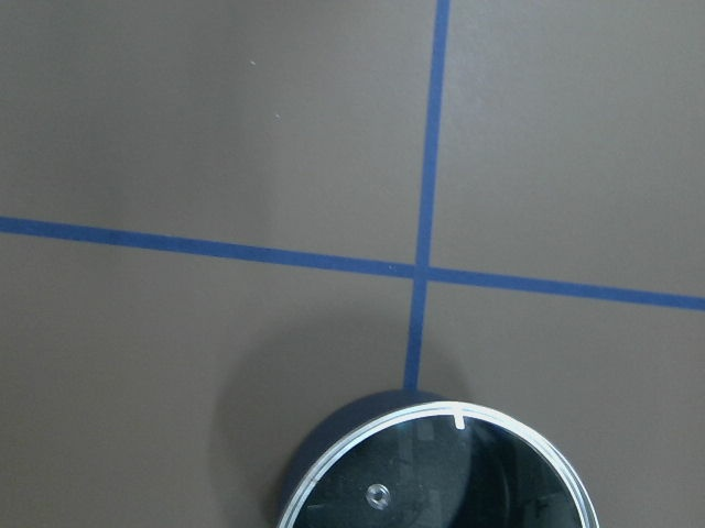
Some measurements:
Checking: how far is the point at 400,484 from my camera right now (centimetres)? 34 cm
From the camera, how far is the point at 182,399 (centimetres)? 33 cm
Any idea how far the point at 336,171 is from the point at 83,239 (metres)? 0.17 m
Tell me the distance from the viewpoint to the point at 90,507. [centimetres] 32 cm
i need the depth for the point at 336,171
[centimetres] 36 cm
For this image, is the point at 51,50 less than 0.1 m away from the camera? No
